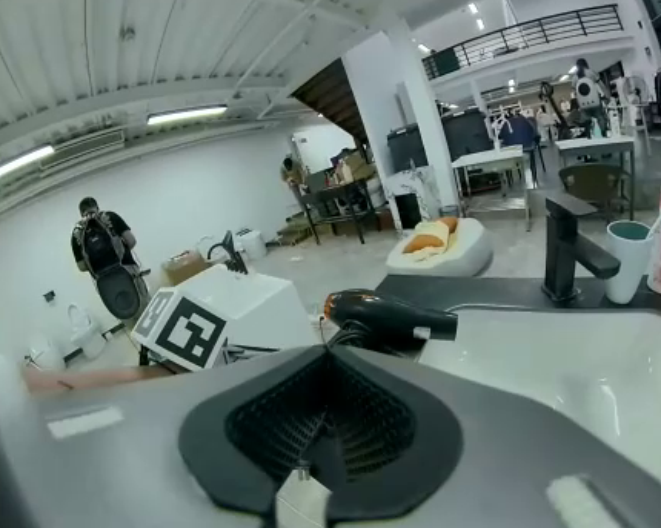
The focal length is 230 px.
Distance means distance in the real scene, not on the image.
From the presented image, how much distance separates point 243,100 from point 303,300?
3853mm

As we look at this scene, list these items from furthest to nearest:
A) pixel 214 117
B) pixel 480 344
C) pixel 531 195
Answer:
pixel 214 117
pixel 531 195
pixel 480 344

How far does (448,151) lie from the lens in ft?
8.084

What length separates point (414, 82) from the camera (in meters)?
2.137

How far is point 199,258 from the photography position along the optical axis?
135.69 inches

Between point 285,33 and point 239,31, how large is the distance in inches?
22.24

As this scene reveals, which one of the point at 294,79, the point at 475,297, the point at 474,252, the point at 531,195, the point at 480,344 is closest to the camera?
the point at 480,344

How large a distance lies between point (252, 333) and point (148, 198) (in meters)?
3.870

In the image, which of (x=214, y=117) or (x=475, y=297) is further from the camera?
(x=214, y=117)

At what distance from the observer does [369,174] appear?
3.630 m

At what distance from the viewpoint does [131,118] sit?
2.454 m

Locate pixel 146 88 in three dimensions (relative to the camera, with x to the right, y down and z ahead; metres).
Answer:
(-2.357, -2.156, 1.955)

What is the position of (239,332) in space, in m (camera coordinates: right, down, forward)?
(-0.477, 0.365, 1.160)

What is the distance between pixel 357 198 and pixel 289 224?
1857 millimetres

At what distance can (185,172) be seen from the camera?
12.363 feet

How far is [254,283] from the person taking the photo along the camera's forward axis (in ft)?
5.057

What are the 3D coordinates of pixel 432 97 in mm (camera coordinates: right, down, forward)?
(1256, -2001, 2241)

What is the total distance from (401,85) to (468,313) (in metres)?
4.745

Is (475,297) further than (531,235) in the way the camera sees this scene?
No

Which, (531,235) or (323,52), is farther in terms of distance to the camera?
(323,52)

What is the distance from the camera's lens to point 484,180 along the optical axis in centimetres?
254.2

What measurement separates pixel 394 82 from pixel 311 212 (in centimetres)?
305.5

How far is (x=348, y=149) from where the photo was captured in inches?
174.77
